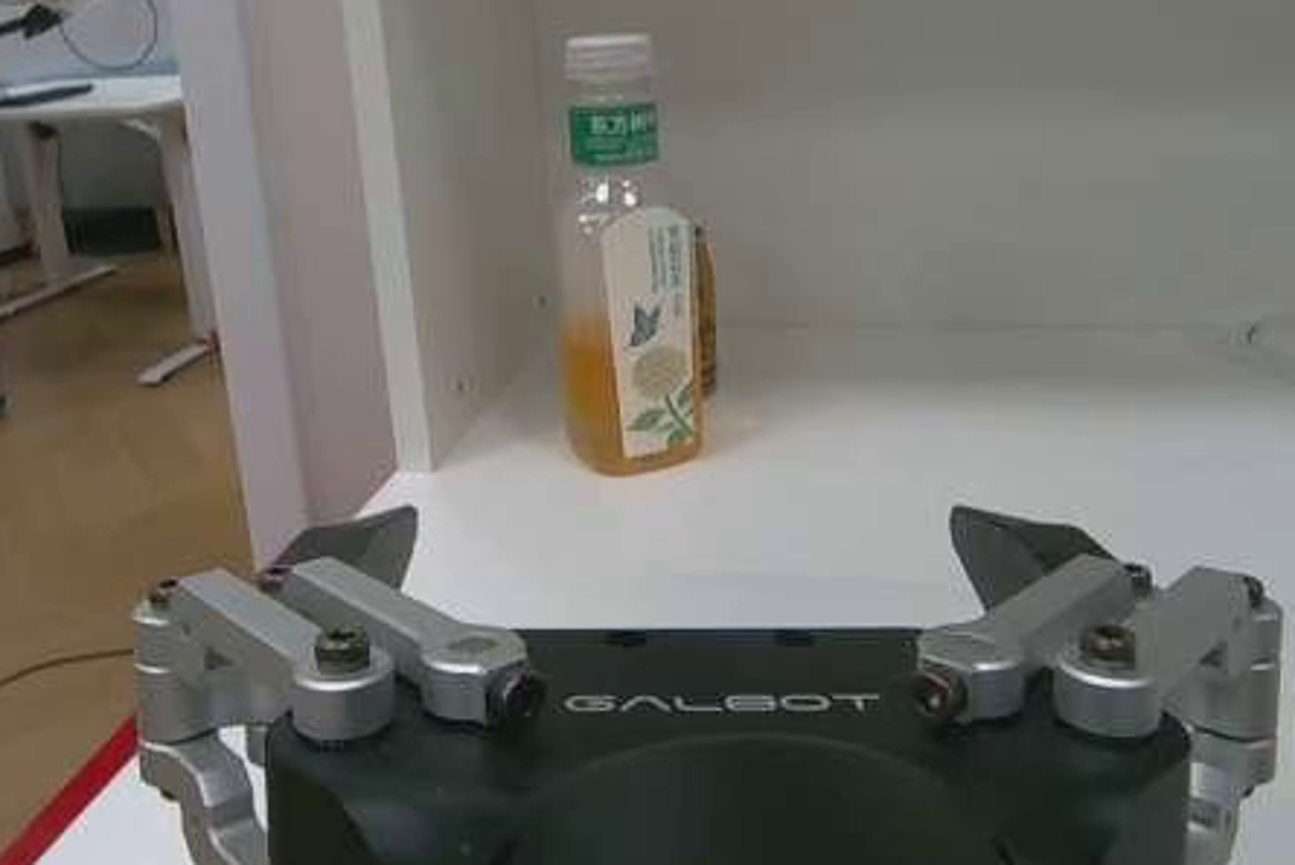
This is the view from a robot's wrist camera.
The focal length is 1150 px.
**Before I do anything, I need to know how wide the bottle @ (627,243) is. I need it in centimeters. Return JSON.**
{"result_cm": 6.2}

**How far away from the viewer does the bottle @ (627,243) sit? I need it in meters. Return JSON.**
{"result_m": 0.517}

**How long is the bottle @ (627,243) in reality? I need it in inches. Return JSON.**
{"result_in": 8.1}

